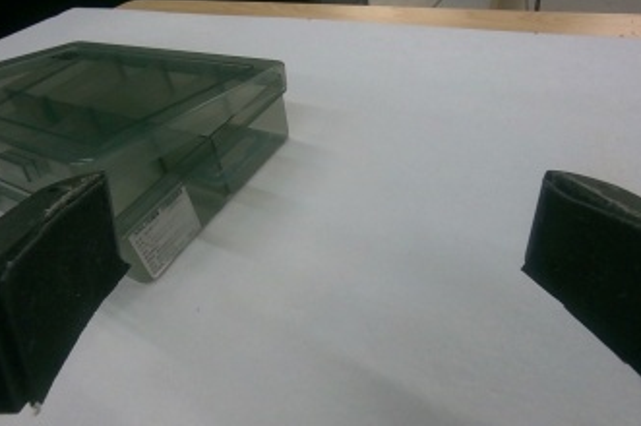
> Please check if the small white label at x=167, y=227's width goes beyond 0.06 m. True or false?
false
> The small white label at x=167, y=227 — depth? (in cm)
18.9 cm.
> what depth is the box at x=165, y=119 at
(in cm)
I'd say 18.8 cm.
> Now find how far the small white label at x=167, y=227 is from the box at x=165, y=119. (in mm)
About 49 mm, straight-line.
